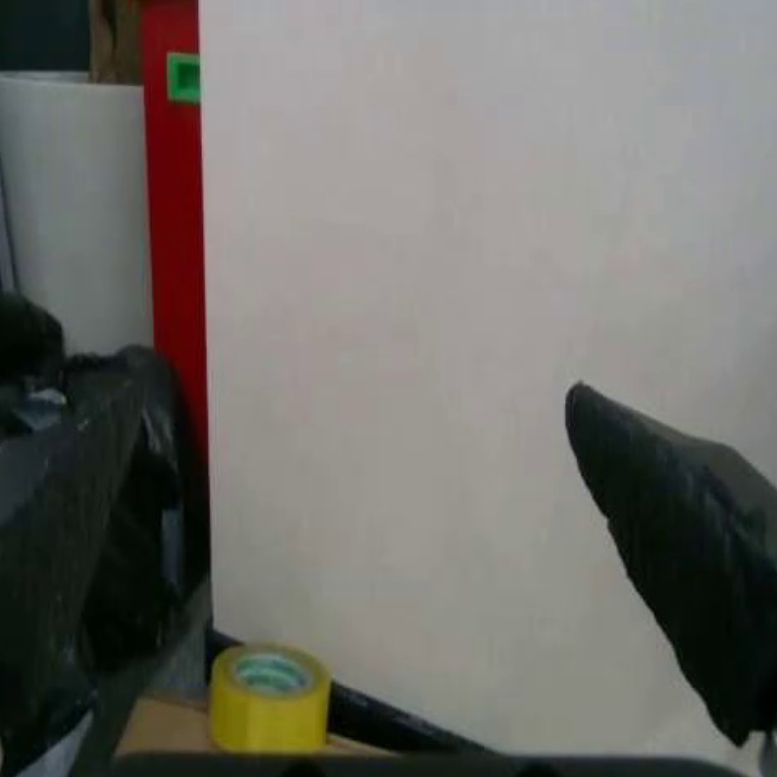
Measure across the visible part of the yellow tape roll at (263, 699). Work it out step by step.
Physical span ≈ 11.3 cm
Edge pixels: (210, 699), (328, 699)
Apparent span = 328 − 210 = 118 px
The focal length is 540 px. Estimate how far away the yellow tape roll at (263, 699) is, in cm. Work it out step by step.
Depth = focal length × physical span ÷ apparent span = 540 × 11.3 ÷ 118 = 51.7 cm
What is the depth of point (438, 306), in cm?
43.4
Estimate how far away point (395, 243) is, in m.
0.43
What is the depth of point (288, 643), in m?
0.59
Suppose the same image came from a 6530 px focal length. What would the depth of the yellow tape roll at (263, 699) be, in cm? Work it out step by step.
Depth = focal length × physical span ÷ apparent span = 6530 × 11.3 ÷ 118 = 625.3 cm
